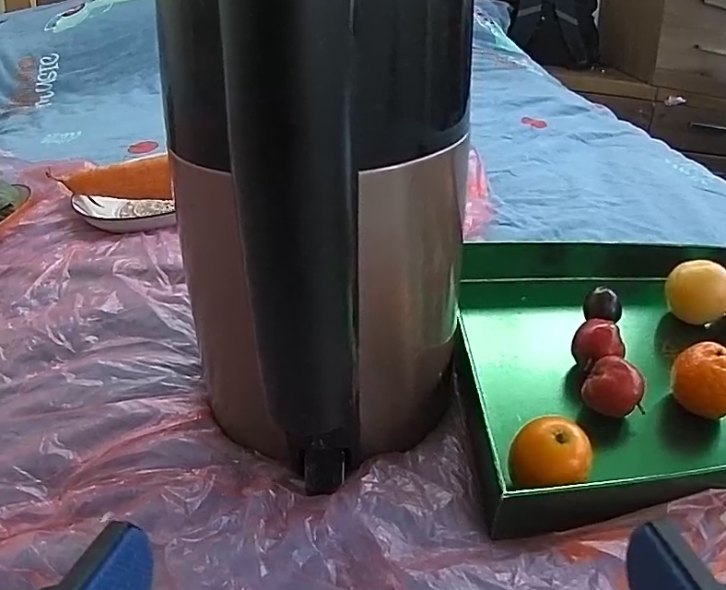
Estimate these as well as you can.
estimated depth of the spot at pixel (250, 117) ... 12.8cm
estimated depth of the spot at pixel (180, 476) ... 25.8cm
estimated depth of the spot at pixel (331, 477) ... 25.3cm
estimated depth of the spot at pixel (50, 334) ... 35.2cm
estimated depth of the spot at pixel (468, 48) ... 20.5cm
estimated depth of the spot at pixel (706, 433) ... 27.3cm
